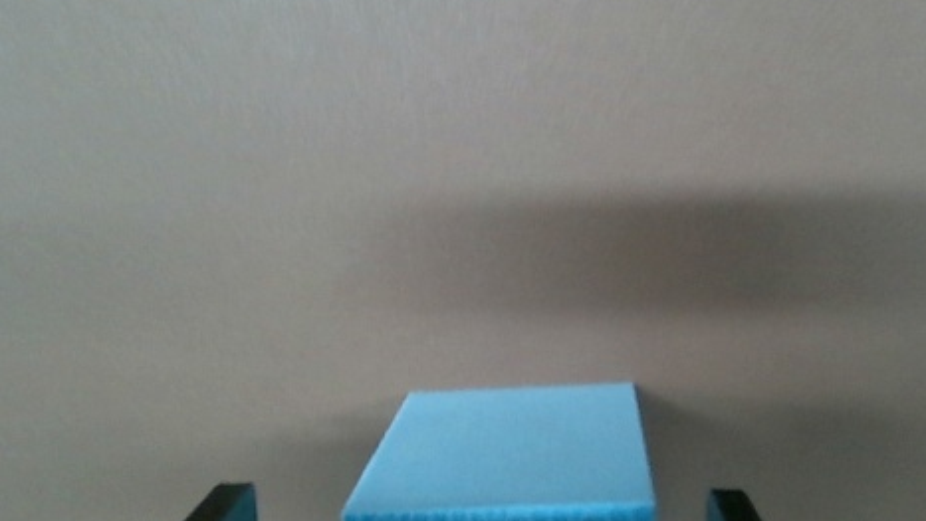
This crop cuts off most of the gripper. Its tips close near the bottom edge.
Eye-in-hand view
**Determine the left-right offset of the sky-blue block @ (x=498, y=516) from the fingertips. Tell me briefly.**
Something like 3mm to the right.

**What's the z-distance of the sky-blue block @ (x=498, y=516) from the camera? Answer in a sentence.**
I'd say 139mm.

